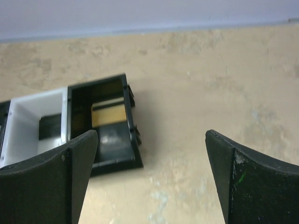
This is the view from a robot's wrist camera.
Would the gripper have to move left or right to meet the black-and-white three-compartment tray at pixel (126,93)?
left
Is the gripper going to be short of the black-and-white three-compartment tray at pixel (126,93) even after moving 3 inches in the direction it points? Yes or no?
Yes
